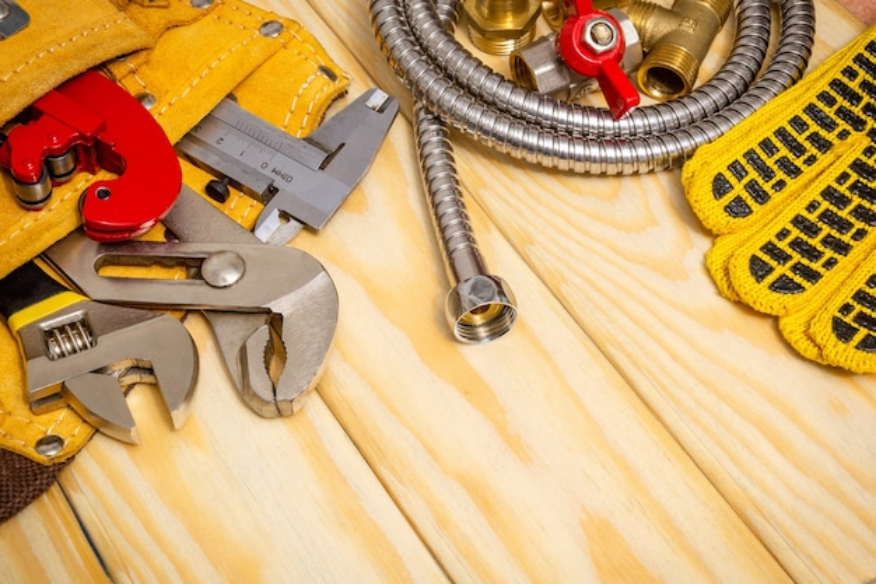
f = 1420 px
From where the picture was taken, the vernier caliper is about 499 millimeters away.
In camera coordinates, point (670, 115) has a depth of 510 millimeters.
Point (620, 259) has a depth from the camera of 501 millimeters.
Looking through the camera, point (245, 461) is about 462 millimeters away.
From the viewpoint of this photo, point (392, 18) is 513 millimeters away.
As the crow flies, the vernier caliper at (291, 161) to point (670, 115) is 136 millimeters.
